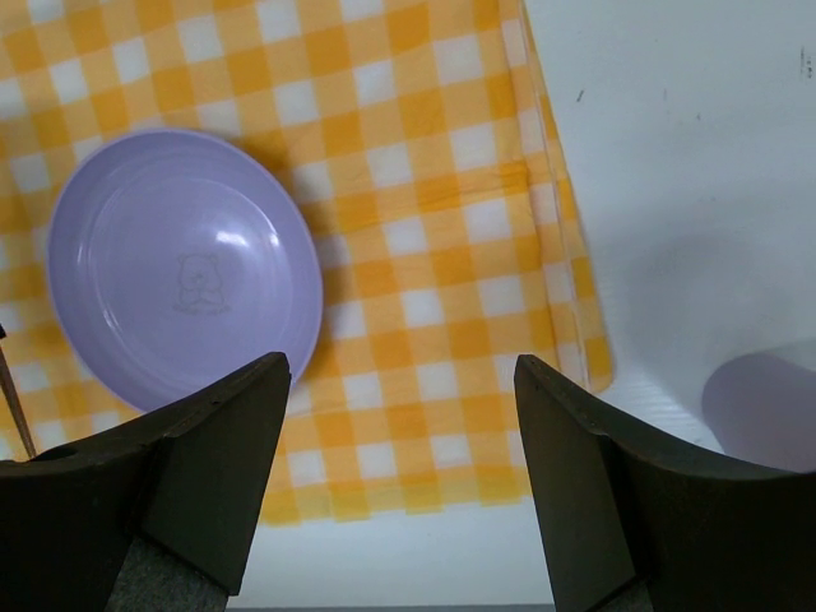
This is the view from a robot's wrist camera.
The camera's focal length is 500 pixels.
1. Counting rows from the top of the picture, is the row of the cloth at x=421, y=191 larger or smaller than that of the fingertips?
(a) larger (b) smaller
(b) smaller
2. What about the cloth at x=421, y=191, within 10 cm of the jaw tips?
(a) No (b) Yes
(a) No
